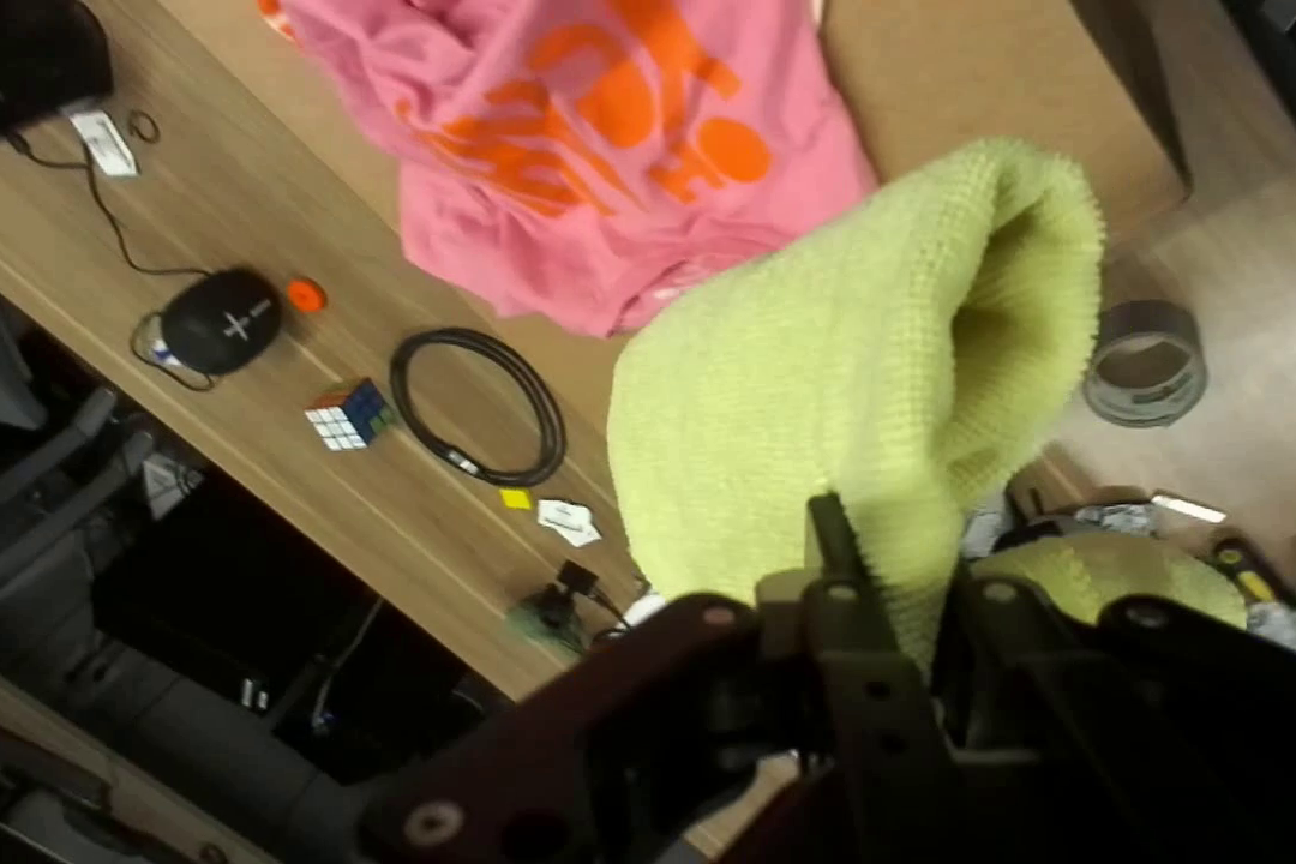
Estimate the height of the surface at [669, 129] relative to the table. 30.1cm
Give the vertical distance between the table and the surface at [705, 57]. 29.8cm
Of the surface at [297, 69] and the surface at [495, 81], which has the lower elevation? the surface at [297, 69]
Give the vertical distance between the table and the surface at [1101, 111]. 26.9cm
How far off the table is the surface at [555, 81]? 33.5cm
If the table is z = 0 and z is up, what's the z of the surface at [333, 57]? 34.6cm
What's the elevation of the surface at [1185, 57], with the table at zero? 0.0cm
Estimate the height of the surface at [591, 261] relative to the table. 29.1cm
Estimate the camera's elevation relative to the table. 66.9cm
